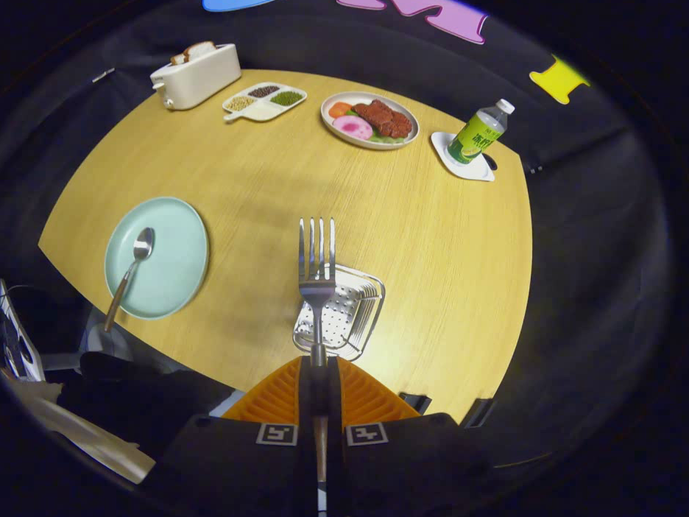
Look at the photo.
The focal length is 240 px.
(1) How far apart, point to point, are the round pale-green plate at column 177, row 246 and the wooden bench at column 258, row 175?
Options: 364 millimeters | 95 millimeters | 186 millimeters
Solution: 186 millimeters
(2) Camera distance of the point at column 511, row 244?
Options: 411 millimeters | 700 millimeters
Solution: 411 millimeters
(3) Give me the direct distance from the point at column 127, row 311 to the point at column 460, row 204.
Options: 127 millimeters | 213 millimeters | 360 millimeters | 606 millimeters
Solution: 606 millimeters
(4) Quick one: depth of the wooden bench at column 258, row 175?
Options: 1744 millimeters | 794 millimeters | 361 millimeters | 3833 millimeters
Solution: 361 millimeters
